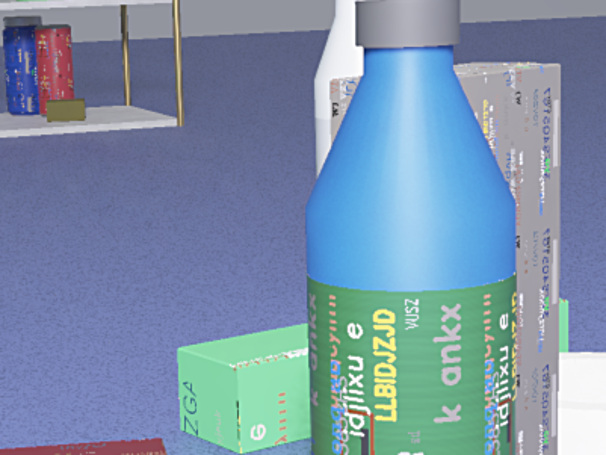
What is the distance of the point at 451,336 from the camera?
0.437 meters

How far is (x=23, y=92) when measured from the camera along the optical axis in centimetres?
231.6

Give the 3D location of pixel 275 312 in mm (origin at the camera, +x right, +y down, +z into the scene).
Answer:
(-17, 52, 960)

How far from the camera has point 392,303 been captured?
0.435 meters

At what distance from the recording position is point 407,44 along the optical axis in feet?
1.439

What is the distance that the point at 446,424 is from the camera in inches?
17.35

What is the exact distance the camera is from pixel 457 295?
0.436m

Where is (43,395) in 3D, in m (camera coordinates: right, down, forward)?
(-0.131, 0.085, 0.778)

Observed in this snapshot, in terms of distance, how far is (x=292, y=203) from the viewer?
1.415 meters

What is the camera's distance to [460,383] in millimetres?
440

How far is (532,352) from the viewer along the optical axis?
23.66 inches
